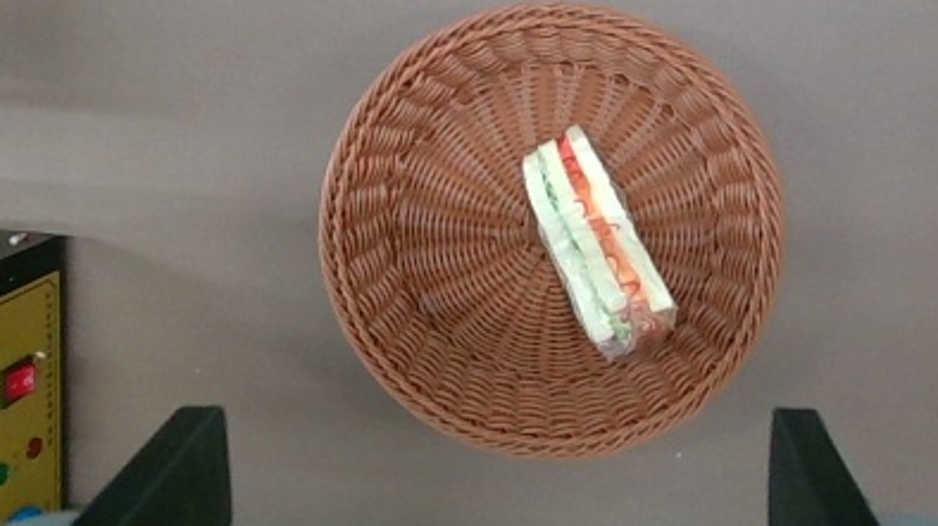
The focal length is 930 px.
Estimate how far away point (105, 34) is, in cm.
63.1
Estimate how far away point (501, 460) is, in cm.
65.8
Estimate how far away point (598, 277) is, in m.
0.522
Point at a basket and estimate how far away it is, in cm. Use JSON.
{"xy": [401, 258], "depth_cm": 62.9}
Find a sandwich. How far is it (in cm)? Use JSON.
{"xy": [596, 246], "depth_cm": 53.3}
